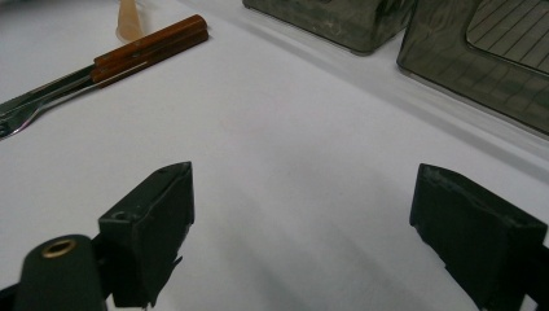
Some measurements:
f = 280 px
Operator: Find the depth of pixel (218, 34). Report lengths in metres.
Robot: 0.249 metres
Operator: Pixel (36, 217) or pixel (460, 226), farther from camera?
Robot: Pixel (36, 217)
Operator: Work out how far pixel (258, 14) is from the camera's viewpoint. Report lengths in metres.
Robot: 0.264 metres
